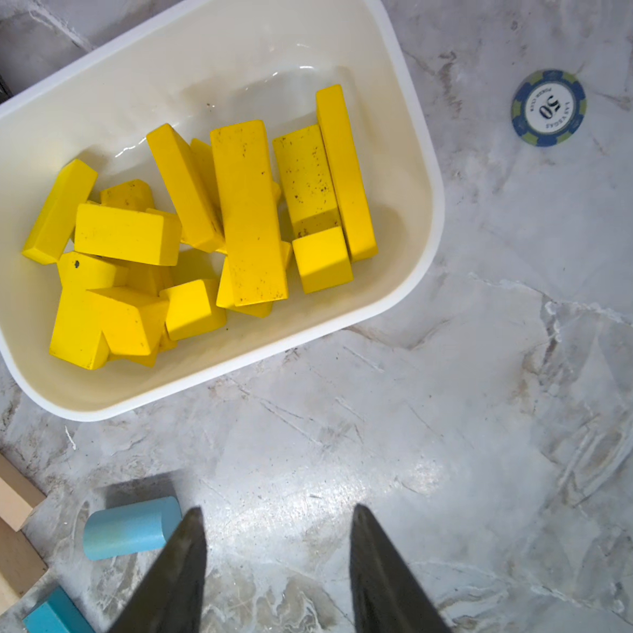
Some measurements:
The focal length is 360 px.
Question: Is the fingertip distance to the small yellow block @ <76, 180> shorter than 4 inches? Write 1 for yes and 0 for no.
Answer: 0

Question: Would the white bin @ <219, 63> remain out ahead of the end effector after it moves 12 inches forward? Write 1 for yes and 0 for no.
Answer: 0

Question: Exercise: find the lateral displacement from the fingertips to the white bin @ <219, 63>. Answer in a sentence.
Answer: The sideways correction needed to align the end effector with the white bin @ <219, 63> is 1.4 inches to the left.

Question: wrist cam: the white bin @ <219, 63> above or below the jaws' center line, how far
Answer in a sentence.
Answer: To line the gripper up with the white bin @ <219, 63> in its own frame, it must move 4.7 inches up.

